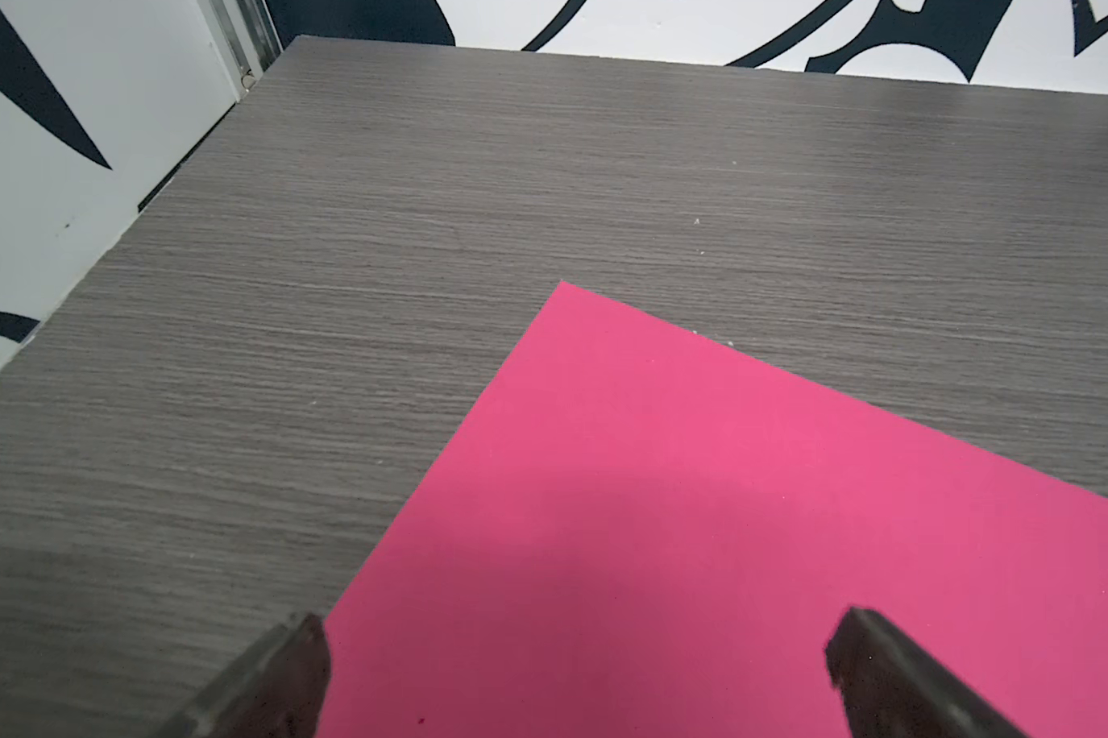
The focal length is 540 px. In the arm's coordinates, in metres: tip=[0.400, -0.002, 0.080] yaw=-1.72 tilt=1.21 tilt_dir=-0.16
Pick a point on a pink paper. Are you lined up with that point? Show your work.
Pink paper: at (613, 575)
Spot straight below the gripper: (564, 715)
Gap right in the picture: about 0.015 m
Gap up in the picture: about 0.034 m
Picture right, in the arm's axes = (cos(yaw), sin(yaw)) = (cos(-1.72), sin(-1.72)) = (-0.149, -0.989)
Picture up, in the arm's axes = (-sin(yaw), cos(yaw)) = (0.989, -0.149)
Move = gap right * picture right + gap up * picture up = 0.015 * (-0.149, -0.989) + 0.034 * (0.989, -0.149) = (0.031, -0.020) m
Target = tip + move = (0.400, -0.002) + (0.031, -0.020) = (0.431, -0.022) m
Distance to move = sqrt(0.031^2 + (-0.020)^2) = 0.037 m
Lined up (within 0.02 m)? 0.037 >= 0.02, so no
